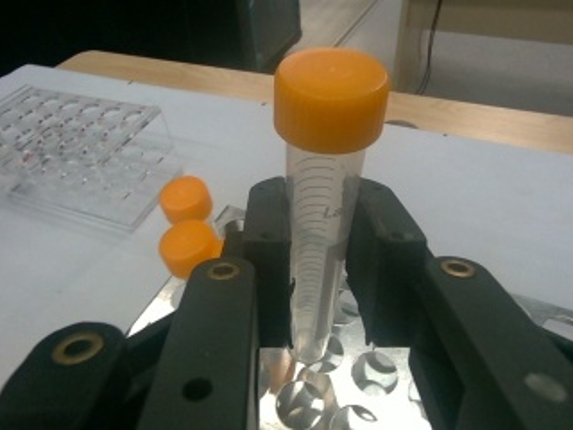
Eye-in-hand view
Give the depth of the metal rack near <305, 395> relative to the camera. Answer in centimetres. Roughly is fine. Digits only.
15
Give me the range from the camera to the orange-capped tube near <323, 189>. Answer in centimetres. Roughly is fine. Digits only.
7
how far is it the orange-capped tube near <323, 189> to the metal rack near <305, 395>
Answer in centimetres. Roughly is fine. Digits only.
11
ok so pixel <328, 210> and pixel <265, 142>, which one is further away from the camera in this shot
pixel <265, 142>
